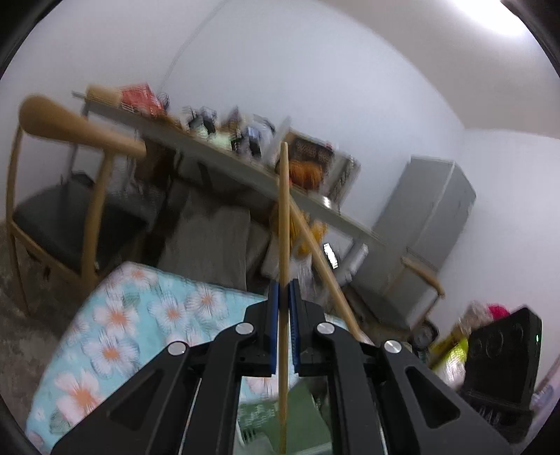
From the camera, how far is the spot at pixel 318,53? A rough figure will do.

5 ft

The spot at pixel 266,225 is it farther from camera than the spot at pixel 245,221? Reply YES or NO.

YES

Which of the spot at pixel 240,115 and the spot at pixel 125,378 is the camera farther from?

The spot at pixel 240,115

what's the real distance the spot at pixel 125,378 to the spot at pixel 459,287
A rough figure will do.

8 ft

